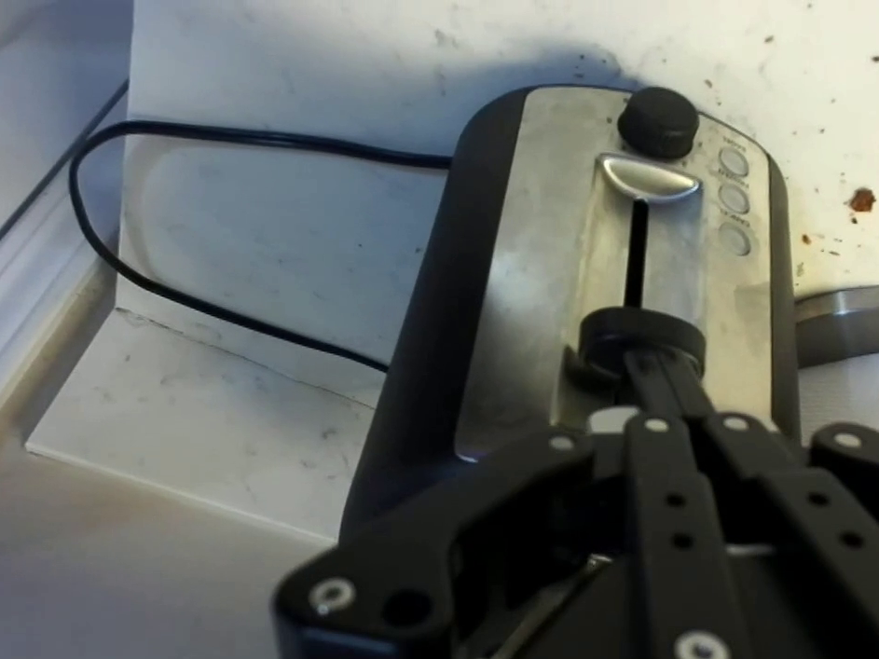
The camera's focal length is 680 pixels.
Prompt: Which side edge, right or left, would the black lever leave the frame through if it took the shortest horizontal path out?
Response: Right

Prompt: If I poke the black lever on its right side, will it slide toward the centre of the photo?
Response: Yes

